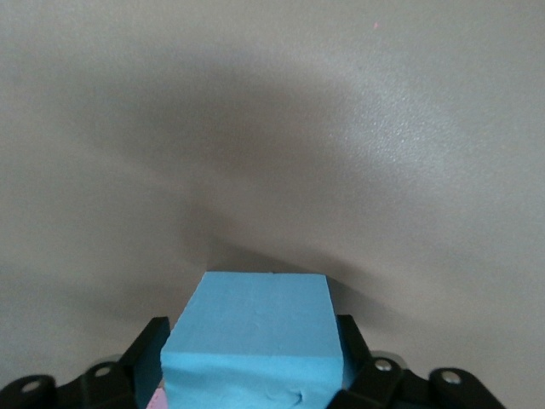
Estimate the true distance between the spot at pixel (x=48, y=127) and the spot at pixel (x=45, y=241).
A: 57 millimeters B: 30 millimeters

A

From the camera, how far is the spot at pixel (x=45, y=241)?
A: 164 millimeters B: 86 millimeters

A

Checking: how far is the spot at pixel (x=48, y=127) from my camera right now?
A: 149 millimeters B: 247 millimeters

A

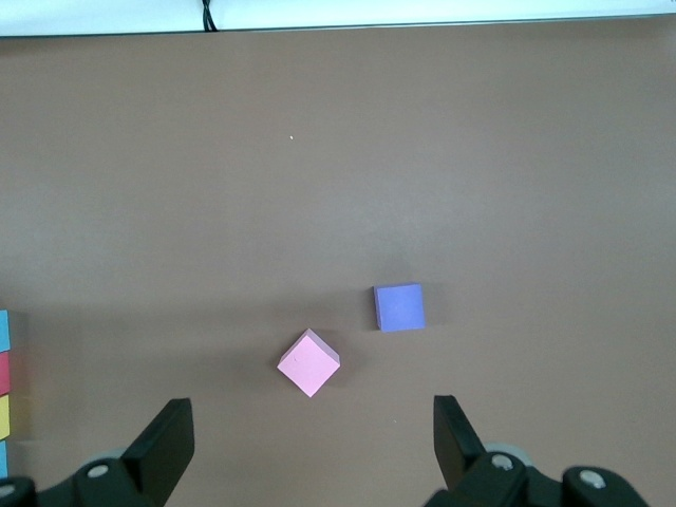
Estimate the true distance between the spot at pixel (x=325, y=187) and the spot at pixel (x=167, y=462).
A: 2005 millimeters B: 511 millimeters C: 1012 millimeters

B

From the camera, how far is the spot at pixel (x=167, y=462)?
A: 82 millimeters B: 126 millimeters

B

Checking: how far is the spot at pixel (x=138, y=271) from my camera right now?
A: 428 millimeters B: 603 millimeters C: 850 millimeters

B

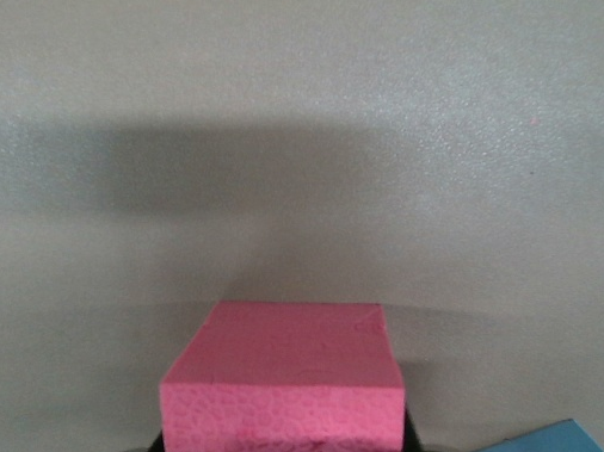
Estimate the true distance between the spot at pixel (x=546, y=363) and the spot at pixel (x=31, y=260).
A: 187 millimeters B: 402 millimeters

A

From the camera, how far is the spot at pixel (x=166, y=271)?
A: 163 millimeters B: 291 millimeters

A

Checking: how far is the spot at pixel (x=322, y=181) from my camera right now?
A: 72 millimeters B: 155 millimeters C: 335 millimeters D: 723 millimeters

B

